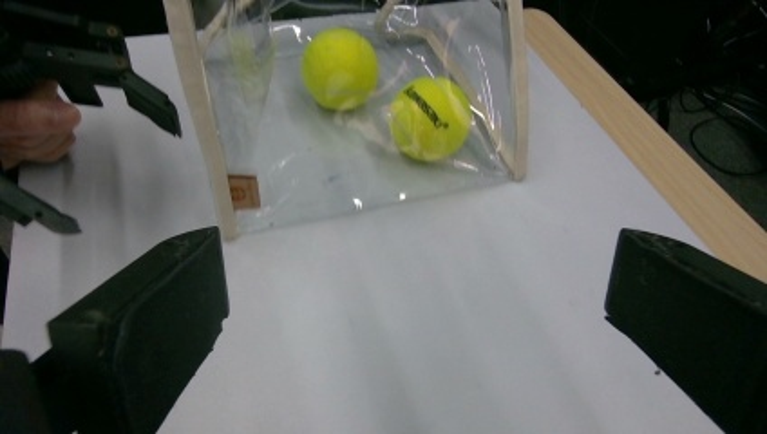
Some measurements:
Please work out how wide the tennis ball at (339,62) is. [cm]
6.5

